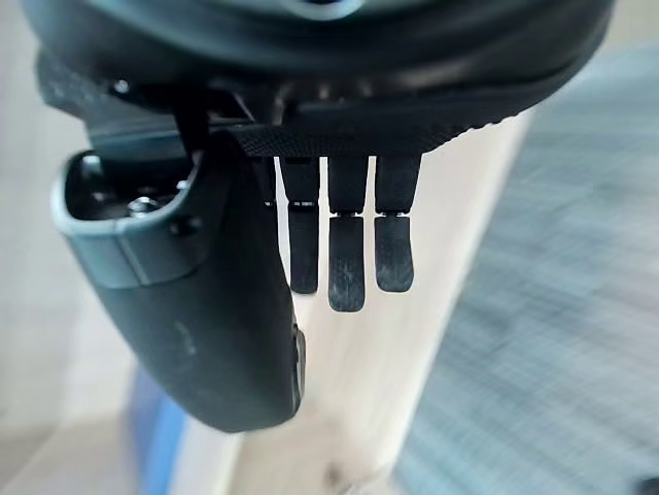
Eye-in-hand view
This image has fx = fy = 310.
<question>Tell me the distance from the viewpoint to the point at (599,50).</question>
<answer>Somewhere near 46.9 centimetres.</answer>
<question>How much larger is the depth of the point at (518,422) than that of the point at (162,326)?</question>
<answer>by 49.8 centimetres</answer>
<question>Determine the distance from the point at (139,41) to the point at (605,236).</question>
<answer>Around 63.5 centimetres, point to point.</answer>
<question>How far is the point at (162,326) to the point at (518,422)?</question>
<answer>I'd say 67.6 centimetres.</answer>
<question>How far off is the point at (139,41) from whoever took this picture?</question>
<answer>It's 4.0 centimetres away.</answer>
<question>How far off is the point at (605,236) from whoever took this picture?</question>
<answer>48.7 centimetres from the camera.</answer>
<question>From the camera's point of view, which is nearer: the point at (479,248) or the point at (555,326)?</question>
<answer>The point at (555,326) is nearer.</answer>
